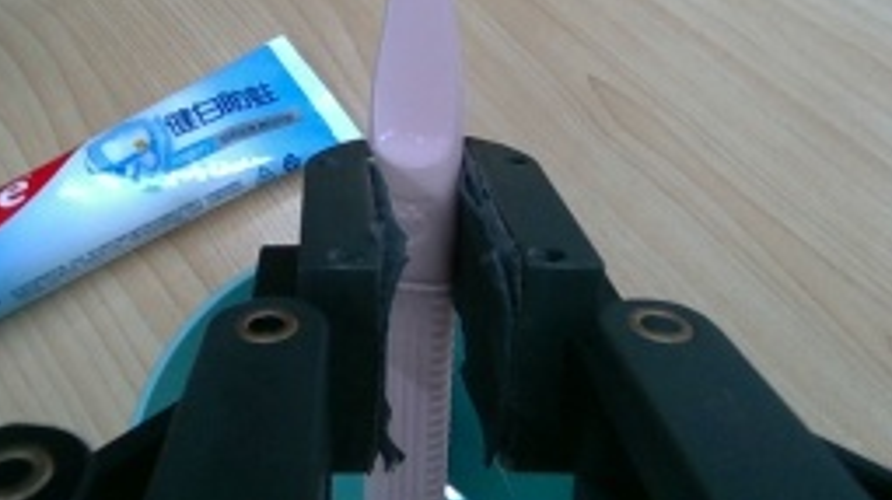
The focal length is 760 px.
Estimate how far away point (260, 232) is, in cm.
26.8
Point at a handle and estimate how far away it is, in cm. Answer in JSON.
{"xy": [418, 75], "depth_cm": 9.5}
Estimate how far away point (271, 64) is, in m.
0.293
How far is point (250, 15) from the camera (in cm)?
32.4
